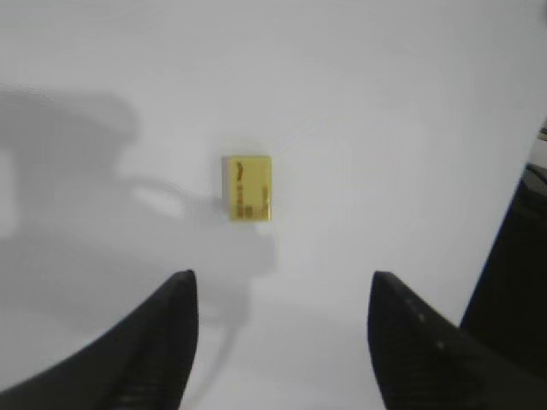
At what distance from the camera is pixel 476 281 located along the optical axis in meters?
0.228

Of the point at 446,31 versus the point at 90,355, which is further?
the point at 446,31

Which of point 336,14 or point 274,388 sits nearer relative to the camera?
point 336,14

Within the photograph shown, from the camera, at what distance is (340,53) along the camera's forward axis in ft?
0.681

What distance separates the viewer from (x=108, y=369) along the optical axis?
2.82 inches

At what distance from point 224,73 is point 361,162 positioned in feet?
0.271

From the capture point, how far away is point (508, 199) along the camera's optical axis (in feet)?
0.729

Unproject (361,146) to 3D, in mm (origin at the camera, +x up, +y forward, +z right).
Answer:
(22, 215, 45)

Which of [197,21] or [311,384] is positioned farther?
[311,384]

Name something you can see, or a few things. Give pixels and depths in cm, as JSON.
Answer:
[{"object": "eraser", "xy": [249, 187], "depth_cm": 20.6}]

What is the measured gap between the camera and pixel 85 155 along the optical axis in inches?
8.28

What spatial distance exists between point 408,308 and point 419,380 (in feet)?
0.051

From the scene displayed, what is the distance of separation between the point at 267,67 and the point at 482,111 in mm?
111

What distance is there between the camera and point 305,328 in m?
0.229

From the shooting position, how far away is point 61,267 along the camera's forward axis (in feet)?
0.716

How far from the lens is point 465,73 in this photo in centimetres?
21.1

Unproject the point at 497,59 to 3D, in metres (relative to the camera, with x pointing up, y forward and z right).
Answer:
(0.065, 0.211, 0.111)

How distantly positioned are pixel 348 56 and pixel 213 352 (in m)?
0.170
